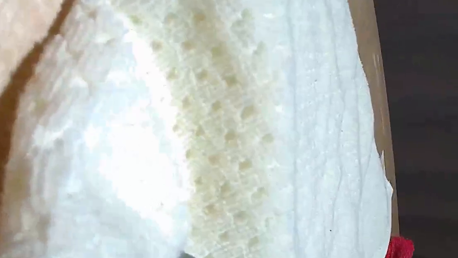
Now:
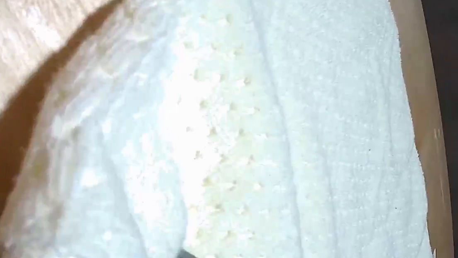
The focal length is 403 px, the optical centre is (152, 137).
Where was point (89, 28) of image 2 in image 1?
moved
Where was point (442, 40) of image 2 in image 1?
out of view
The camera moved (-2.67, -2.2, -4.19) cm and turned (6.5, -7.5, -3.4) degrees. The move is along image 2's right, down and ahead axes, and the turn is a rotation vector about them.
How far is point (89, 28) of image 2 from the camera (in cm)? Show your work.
Match in image 1: it moved, so can't triangulate
Estimated depth ≈ 11.1 cm
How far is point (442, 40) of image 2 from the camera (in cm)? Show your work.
Match in image 1: out of view, so can't triangulate
Estimated depth ≈ 85.3 cm
